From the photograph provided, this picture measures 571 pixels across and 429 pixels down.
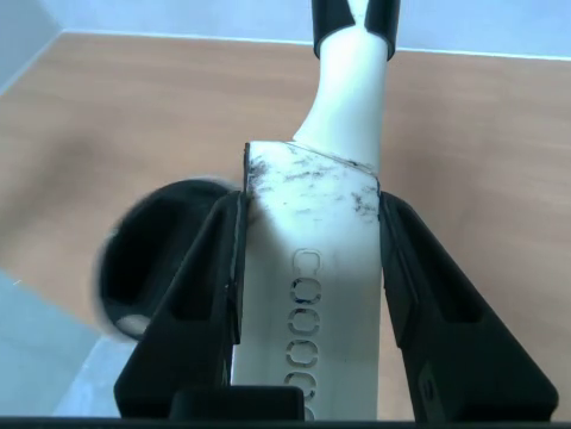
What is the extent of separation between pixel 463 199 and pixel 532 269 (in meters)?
0.106

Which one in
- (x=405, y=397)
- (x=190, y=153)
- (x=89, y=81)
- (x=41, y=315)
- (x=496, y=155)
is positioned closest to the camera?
(x=405, y=397)

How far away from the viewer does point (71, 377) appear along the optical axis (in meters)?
1.472

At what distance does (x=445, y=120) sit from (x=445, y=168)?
82mm

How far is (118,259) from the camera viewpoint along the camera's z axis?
30.4cm

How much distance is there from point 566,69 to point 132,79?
0.756 meters

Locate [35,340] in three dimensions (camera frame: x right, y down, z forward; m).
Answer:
(-0.845, 0.424, 1.289)

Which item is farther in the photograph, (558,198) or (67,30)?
(67,30)

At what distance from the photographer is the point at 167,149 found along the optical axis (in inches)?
25.78

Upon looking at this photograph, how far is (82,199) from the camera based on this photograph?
2.130 feet

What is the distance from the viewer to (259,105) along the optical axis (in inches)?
25.57

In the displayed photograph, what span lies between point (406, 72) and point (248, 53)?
305mm

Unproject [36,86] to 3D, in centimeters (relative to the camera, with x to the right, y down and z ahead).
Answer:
(-59.4, -30.5, 91.2)

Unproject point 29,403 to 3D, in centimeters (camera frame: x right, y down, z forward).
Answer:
(-90.5, 66.7, 134.8)

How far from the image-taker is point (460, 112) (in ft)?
1.722

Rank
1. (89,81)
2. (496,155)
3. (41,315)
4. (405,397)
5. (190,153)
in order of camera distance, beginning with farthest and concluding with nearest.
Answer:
(41,315), (89,81), (190,153), (496,155), (405,397)

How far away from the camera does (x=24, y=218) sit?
2.197ft

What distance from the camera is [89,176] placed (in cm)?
67.6

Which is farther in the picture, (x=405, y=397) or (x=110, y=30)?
(x=110, y=30)

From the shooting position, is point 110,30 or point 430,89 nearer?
point 430,89

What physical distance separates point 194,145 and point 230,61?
8.11 inches

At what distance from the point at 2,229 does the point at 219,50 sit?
0.513m

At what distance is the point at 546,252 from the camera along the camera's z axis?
399mm
